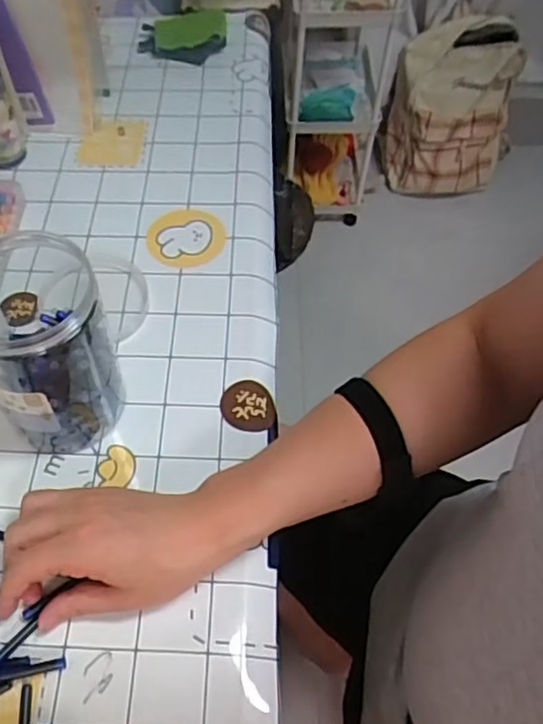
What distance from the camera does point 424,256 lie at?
1.83 m

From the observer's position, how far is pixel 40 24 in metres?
0.65

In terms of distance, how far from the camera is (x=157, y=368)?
56.1 centimetres

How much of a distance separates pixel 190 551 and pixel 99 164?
1.653 feet

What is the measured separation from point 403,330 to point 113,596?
61.91 inches

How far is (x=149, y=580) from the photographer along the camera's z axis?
15.94 inches

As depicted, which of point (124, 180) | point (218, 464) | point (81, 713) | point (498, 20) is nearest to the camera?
point (81, 713)

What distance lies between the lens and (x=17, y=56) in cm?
66.8

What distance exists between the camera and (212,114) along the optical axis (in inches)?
30.92

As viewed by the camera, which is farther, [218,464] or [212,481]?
[218,464]

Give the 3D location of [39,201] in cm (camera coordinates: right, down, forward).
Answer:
(-25.0, -17.3, 67.5)

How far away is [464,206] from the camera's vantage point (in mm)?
1838

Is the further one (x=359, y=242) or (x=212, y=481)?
(x=359, y=242)

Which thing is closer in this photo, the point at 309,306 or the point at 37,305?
the point at 37,305

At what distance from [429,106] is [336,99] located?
275 millimetres

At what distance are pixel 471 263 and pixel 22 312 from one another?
59.28 inches

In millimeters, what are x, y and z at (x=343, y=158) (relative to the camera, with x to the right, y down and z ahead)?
(194, -562, 1813)

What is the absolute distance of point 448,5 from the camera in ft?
5.79

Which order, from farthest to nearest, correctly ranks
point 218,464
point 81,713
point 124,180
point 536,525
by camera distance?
1. point 124,180
2. point 218,464
3. point 81,713
4. point 536,525

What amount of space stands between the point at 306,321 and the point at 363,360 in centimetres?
20.8

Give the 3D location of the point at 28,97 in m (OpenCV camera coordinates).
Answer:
(-0.273, -0.297, 0.706)

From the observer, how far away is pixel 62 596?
0.42 meters

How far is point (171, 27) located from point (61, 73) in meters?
0.22
